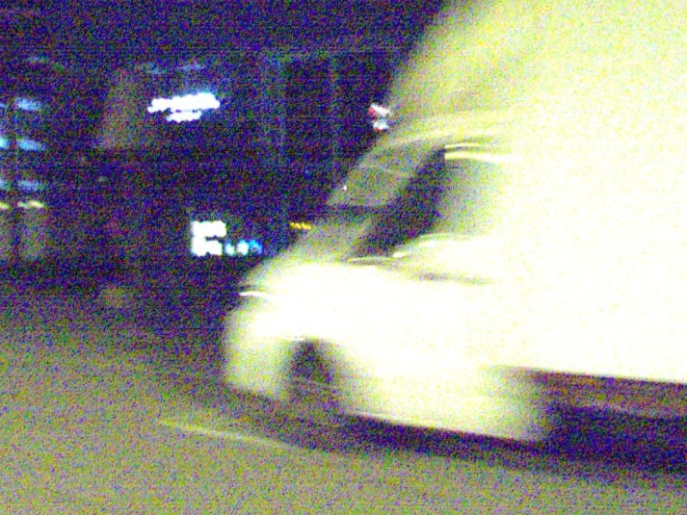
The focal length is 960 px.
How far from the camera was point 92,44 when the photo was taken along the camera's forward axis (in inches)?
1269

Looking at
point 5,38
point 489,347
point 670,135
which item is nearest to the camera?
point 670,135

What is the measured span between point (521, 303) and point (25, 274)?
25535mm

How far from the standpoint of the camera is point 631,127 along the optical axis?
513cm

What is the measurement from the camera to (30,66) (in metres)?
28.9

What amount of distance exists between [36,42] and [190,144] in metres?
5.69

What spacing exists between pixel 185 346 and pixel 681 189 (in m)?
8.58

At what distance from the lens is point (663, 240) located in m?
5.05

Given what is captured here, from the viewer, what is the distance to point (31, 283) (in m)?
28.8

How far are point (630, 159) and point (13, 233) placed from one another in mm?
27143

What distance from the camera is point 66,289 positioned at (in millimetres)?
29772

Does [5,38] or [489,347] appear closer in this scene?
[489,347]

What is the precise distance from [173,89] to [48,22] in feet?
15.8

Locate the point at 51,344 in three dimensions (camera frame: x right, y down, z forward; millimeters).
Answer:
(-4055, 1159, 13091)

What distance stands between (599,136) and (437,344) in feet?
5.17

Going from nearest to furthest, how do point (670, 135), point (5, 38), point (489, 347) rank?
point (670, 135) < point (489, 347) < point (5, 38)

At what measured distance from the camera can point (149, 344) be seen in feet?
42.2

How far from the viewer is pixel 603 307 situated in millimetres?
5218

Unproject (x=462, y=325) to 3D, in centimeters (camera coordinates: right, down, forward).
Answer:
(71, 39, 589)

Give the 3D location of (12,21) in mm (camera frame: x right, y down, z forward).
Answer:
(-10310, -7119, 28803)

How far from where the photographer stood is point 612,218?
5195mm

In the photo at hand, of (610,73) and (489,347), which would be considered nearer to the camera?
(610,73)
